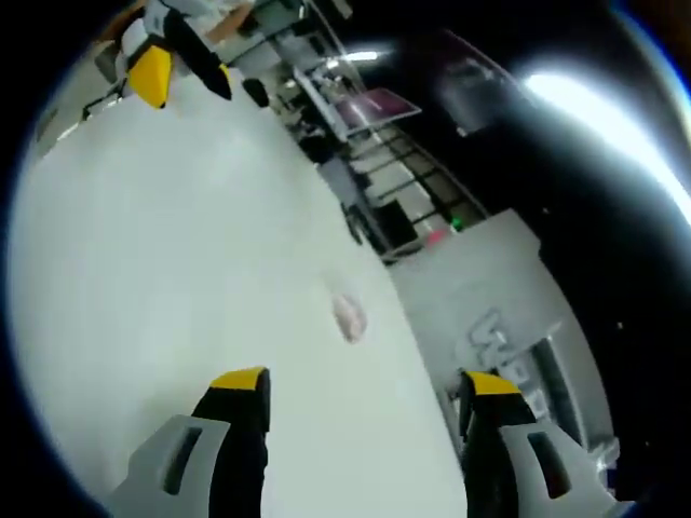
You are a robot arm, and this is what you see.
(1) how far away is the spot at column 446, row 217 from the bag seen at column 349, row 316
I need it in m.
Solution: 3.90 m
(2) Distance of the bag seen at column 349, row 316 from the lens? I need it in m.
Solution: 0.35 m
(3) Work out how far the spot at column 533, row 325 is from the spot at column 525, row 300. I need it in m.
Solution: 0.34 m
